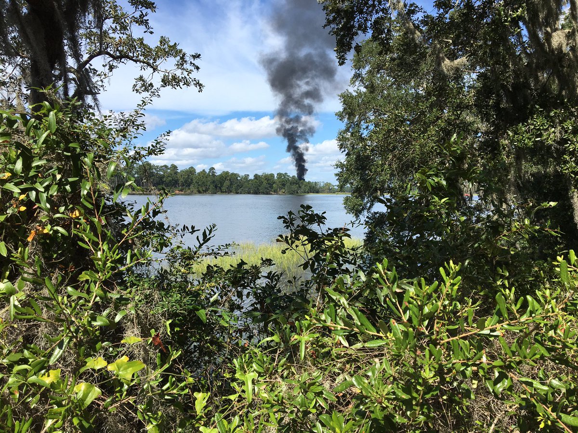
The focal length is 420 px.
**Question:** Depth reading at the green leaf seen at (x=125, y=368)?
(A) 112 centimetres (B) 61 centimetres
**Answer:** (A)

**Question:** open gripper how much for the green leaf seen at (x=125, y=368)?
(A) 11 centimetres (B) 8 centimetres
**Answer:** (B)

